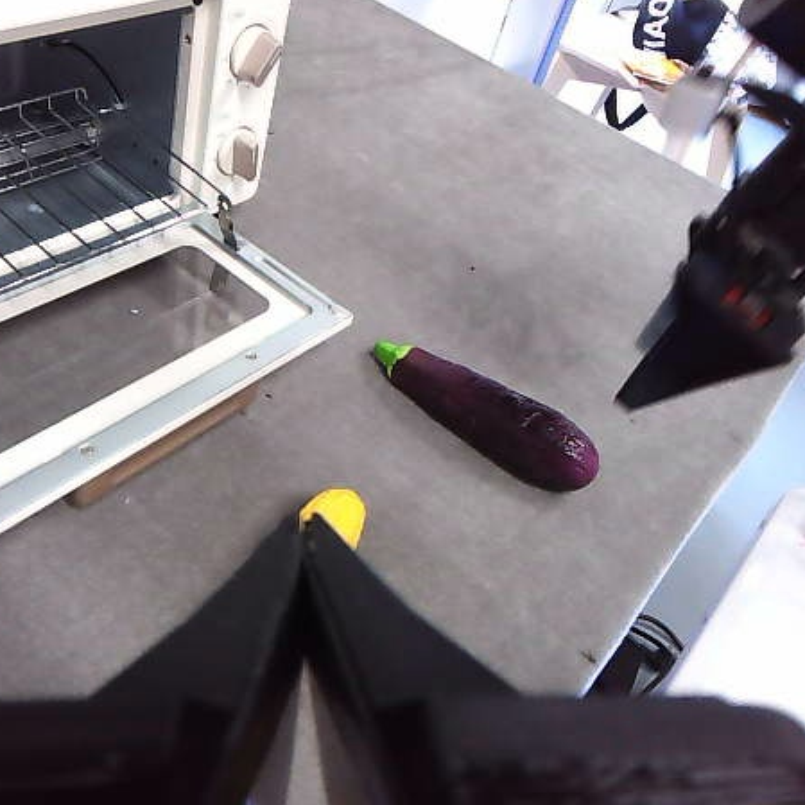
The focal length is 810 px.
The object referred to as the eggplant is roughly 15.4 cm long.
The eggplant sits 51.6 cm from the camera.
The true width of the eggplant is 4.5 cm.
